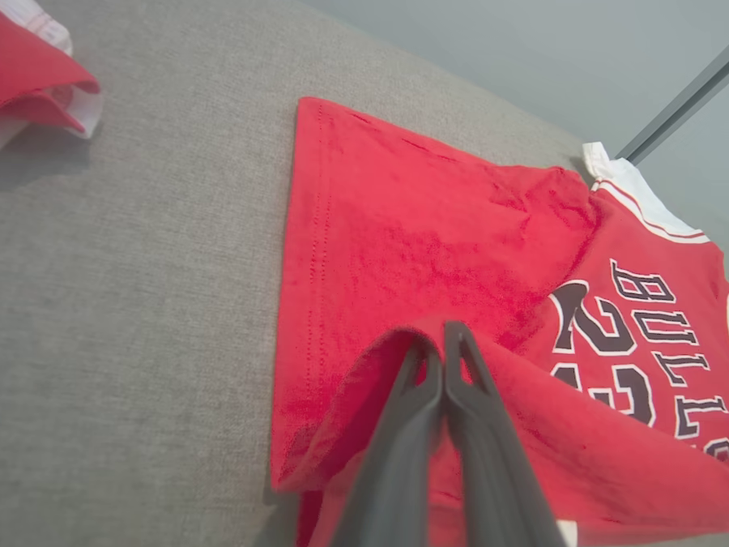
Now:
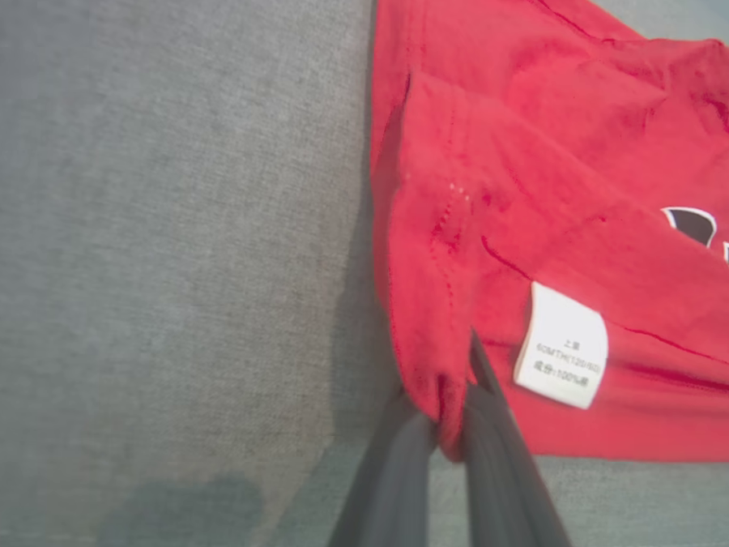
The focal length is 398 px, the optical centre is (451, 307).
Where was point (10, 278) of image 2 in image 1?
out of view
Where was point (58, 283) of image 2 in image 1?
out of view
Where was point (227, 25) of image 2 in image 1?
[143, 360]
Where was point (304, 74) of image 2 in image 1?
[224, 394]
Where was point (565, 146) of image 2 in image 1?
hidden
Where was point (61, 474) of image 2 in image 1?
out of view
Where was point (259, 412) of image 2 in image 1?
out of view
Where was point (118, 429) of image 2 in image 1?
out of view
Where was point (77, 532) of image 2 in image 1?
out of view
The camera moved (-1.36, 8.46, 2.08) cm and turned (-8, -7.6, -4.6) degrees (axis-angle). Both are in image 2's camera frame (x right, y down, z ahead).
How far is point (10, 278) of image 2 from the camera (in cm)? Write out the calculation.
In image 1: out of view, so can't triangulate
Depth by eye ~ 9.3 cm
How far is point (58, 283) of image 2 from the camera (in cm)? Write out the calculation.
In image 1: out of view, so can't triangulate
Depth by eye ~ 9.7 cm
